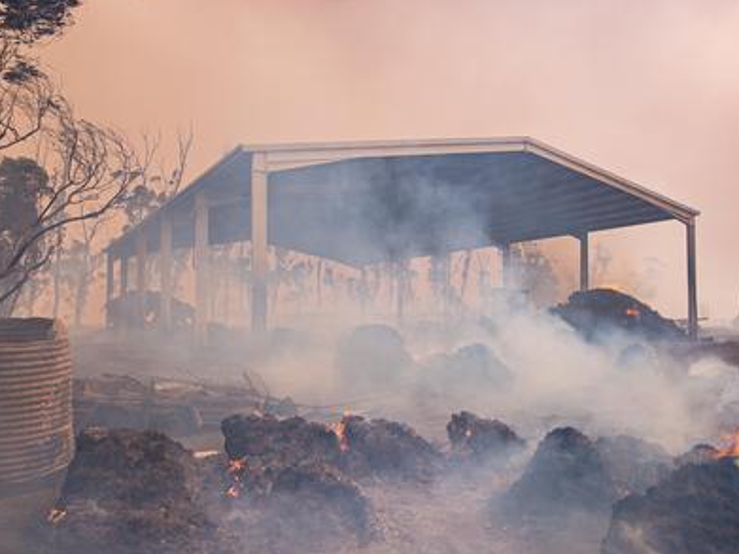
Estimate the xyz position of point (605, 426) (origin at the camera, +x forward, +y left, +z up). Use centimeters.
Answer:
(914, -377, -238)

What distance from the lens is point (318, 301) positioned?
65.5 metres

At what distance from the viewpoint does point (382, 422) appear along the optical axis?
6.83 m

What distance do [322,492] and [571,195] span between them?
15381 millimetres

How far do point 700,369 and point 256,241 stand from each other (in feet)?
37.7

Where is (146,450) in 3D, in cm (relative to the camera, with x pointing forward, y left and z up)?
(547, 196, -155)

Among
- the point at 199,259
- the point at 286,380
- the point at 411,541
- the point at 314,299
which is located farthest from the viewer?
the point at 314,299

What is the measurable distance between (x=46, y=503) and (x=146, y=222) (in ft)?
57.7

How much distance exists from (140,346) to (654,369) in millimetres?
17185

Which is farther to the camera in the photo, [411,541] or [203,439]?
[203,439]

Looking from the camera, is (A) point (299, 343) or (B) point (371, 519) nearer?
(B) point (371, 519)

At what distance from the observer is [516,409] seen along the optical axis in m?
10.9

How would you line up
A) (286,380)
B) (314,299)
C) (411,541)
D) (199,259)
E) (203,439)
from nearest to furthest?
(411,541), (203,439), (286,380), (199,259), (314,299)

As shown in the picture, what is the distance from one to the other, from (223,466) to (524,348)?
11746 mm

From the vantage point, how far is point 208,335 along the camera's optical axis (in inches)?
644

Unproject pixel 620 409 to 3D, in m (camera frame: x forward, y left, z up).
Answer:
(10.41, -4.57, -2.40)

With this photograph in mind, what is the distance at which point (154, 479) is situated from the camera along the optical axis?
5.19 metres

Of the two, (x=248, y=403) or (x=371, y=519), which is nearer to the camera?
(x=371, y=519)

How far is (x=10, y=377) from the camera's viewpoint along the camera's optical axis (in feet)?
19.6

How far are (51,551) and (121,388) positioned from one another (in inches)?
202

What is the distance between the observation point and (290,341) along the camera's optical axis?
53.0ft

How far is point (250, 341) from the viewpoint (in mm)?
13594

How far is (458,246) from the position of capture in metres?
26.1
